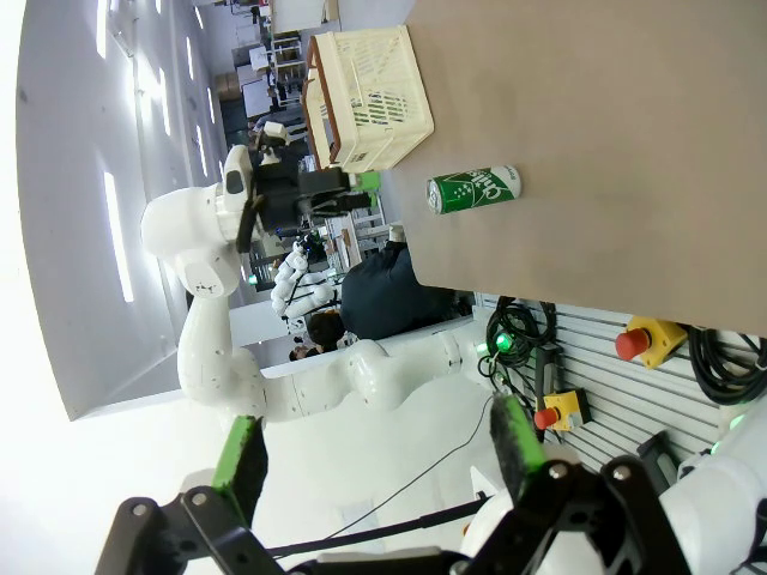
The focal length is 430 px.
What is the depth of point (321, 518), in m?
1.880
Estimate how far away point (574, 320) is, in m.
0.782
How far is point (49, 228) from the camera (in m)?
2.049
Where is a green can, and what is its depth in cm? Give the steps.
Location: (453, 192)
Opposite edges: (470, 171), (476, 206)
Span in the image = sqrt((476 - 470)^2 + (206 - 171)^2) = 36 px
Real span ≈ 5.0 cm
Depth = focal length * real span / span in the image = 430 * 5.0 / 36 = 59.7 cm
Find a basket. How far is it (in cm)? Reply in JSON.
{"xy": [363, 98], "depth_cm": 78.1}
